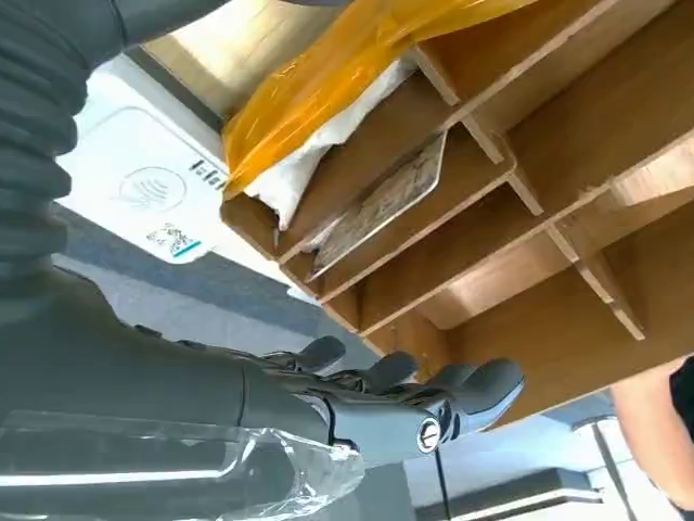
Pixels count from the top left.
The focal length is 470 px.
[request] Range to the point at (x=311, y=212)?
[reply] 19.0 centimeters
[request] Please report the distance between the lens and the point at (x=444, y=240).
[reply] 19.6 centimeters
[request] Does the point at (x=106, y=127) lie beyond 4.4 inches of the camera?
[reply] yes
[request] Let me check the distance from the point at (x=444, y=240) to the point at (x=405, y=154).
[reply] 5.1 centimeters
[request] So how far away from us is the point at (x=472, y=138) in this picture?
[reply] 16.9 centimeters
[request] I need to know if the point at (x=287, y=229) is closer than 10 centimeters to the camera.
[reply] no
